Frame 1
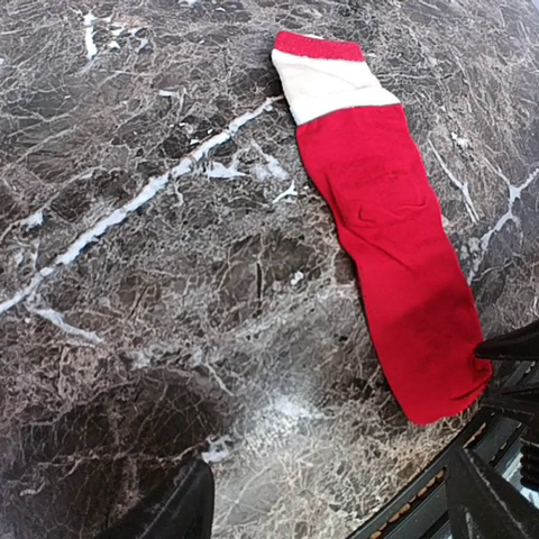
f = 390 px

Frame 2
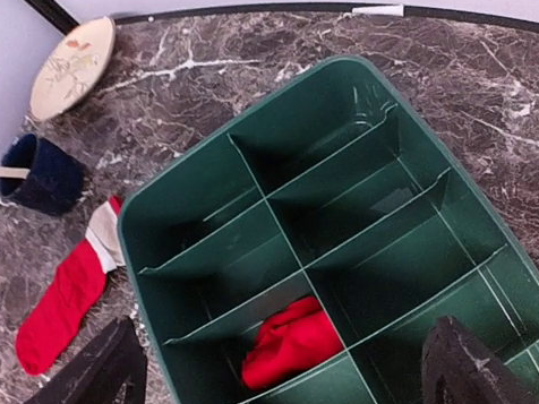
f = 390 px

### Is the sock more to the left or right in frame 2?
left

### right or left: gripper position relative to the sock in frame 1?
left

